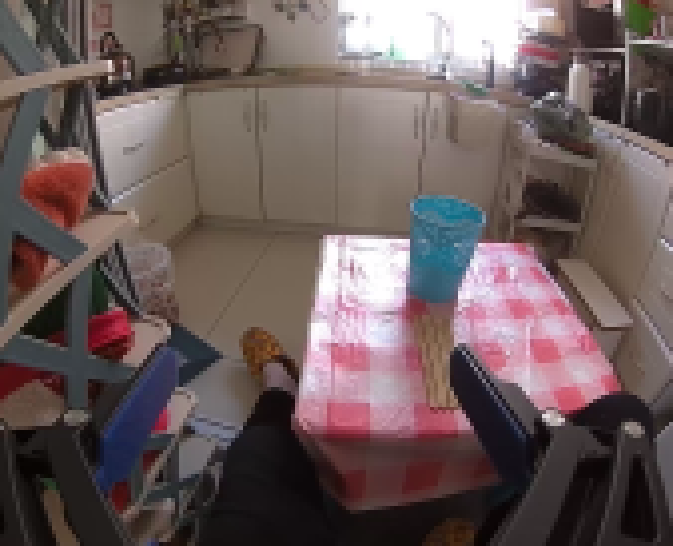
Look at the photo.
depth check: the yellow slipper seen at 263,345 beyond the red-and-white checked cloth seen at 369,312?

yes

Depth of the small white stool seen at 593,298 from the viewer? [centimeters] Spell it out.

eighty-seven centimetres

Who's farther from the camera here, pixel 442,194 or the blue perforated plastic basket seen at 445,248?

pixel 442,194

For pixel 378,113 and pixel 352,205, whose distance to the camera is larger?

pixel 352,205

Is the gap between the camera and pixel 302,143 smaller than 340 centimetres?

yes

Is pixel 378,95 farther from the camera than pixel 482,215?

yes

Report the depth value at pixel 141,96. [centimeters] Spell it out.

one hundred five centimetres

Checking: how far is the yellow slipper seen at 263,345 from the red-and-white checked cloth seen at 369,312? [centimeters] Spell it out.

forty-eight centimetres

